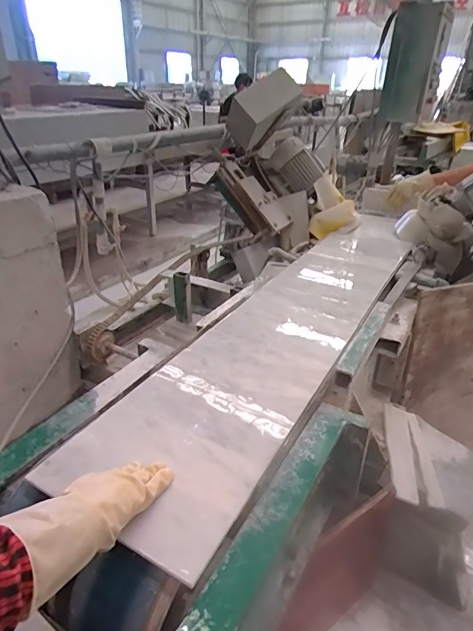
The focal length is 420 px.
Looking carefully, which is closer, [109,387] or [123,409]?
[123,409]

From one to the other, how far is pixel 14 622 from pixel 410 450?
3.478 ft

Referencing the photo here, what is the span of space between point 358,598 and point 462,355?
0.78m

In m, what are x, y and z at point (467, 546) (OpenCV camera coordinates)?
(0.736, 0.736, 1.335)

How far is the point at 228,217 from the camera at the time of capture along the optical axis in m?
2.66

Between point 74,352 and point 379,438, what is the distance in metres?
1.24

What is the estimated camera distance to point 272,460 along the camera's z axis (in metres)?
0.66

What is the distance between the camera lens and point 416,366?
128.9 cm

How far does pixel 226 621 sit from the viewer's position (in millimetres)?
491

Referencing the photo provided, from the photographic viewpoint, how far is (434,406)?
4.561 feet

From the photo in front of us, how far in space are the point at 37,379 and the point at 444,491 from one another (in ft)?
4.72

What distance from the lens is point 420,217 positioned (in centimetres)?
154.6

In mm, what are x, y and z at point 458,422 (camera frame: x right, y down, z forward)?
(774, 372, 1462)

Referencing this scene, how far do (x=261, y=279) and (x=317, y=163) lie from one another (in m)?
0.72

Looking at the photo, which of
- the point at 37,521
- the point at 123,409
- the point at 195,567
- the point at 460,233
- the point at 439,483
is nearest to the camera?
the point at 37,521

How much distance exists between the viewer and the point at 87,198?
2242 mm

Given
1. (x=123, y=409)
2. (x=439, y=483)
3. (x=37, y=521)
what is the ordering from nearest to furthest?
(x=37, y=521), (x=123, y=409), (x=439, y=483)

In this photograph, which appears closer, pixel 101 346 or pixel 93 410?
pixel 93 410

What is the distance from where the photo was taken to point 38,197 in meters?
1.48

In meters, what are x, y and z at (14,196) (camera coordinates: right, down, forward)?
(-0.747, -0.400, 1.410)

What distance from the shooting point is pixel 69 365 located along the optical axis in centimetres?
171.9

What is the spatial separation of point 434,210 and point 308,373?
97.3 centimetres

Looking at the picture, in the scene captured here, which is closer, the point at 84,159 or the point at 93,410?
the point at 93,410
